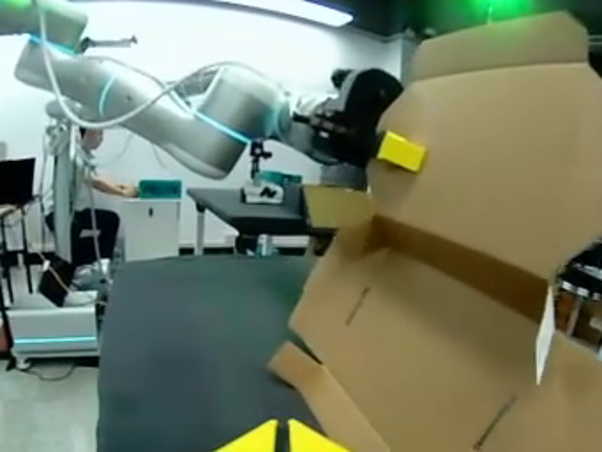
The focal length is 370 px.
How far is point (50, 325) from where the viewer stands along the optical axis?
1.327 meters

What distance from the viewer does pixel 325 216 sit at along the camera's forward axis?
154.1 cm

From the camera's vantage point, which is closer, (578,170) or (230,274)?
(578,170)

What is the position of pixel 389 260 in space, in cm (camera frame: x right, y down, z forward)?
(8.7, 3.3, 35.8)

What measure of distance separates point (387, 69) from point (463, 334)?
4023mm

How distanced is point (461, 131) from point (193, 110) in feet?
1.268

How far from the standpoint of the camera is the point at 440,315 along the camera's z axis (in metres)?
0.271

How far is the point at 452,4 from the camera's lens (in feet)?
10.112

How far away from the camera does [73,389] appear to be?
4.203 ft

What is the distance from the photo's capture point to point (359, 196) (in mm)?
1676

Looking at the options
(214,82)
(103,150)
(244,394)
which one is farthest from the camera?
(103,150)

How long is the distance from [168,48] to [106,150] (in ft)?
3.454

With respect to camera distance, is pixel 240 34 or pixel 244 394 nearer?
pixel 244 394

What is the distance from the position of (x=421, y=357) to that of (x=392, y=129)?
0.215 m

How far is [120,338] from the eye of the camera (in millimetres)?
408

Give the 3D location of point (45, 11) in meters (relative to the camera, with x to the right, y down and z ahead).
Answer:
(-0.395, -0.369, 0.416)

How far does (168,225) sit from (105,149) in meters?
0.878

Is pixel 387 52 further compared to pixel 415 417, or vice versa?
pixel 387 52

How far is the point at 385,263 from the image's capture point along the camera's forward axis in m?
0.360

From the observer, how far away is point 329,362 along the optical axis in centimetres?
35.3

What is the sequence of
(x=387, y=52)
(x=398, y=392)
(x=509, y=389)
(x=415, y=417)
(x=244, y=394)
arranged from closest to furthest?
(x=509, y=389), (x=415, y=417), (x=398, y=392), (x=244, y=394), (x=387, y=52)

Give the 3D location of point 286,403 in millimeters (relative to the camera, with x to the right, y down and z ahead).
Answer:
(-13, 174, 334)

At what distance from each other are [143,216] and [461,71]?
9.165 feet
